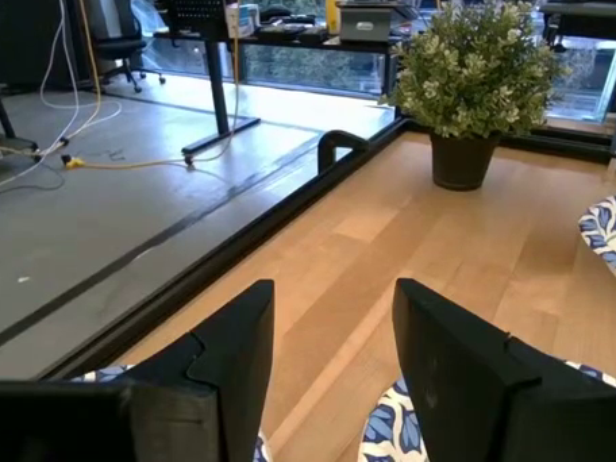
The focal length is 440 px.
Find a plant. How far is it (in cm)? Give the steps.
Location: (477, 74)
Opposite edges: (397, 53), (551, 79)
Apparent size = sqrt((551 - 397)^2 + (79 - 53)^2) = 156 px
Real size ≈ 17.5 cm
Depth = focal length * real size / apparent size = 440 * 17.5 / 156 = 49.4 cm
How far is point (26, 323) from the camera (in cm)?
162.6
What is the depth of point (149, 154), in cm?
297.8
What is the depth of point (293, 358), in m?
0.343
